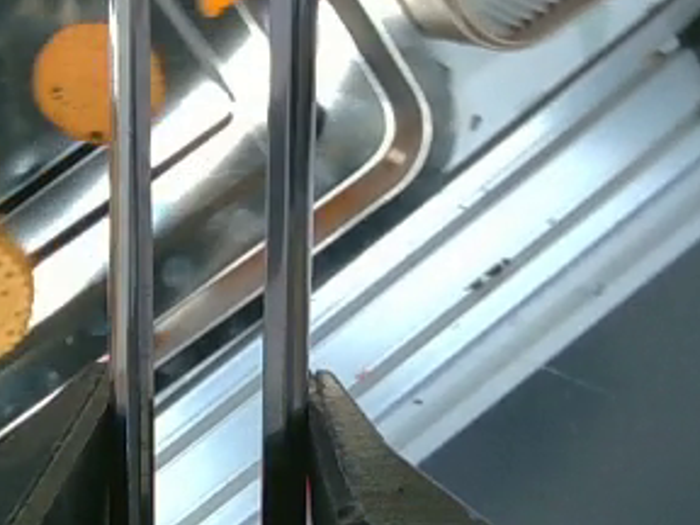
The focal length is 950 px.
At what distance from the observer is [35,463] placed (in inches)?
3.91

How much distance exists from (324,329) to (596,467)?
13.9cm

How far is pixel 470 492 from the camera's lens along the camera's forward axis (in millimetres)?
406

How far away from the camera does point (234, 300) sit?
35.2cm

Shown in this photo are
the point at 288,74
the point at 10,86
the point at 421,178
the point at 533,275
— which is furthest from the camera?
the point at 533,275

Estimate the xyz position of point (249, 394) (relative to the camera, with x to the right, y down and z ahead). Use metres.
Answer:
(-0.040, 0.051, 0.370)

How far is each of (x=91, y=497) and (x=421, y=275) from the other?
0.918 feet

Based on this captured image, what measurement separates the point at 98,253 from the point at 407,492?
0.855ft

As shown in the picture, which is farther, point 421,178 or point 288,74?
point 421,178

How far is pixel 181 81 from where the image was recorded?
0.327m

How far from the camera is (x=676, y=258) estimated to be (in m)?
0.403

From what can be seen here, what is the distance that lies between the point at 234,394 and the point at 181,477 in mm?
40

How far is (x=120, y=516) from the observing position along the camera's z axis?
12.2cm

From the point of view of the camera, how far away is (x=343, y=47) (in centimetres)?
33.9

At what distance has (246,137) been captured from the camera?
0.340m

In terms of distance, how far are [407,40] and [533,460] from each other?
187 mm

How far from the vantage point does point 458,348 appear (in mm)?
388

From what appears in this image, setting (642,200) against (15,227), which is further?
(642,200)

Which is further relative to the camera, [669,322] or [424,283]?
[669,322]

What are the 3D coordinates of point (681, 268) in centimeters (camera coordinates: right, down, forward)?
(13.6, 0.2, 40.4)

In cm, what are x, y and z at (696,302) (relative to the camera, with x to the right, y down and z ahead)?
(14.4, 1.6, 41.0)

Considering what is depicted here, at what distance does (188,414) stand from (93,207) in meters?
0.090

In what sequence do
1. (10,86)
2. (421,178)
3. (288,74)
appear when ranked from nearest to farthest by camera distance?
(288,74) → (10,86) → (421,178)
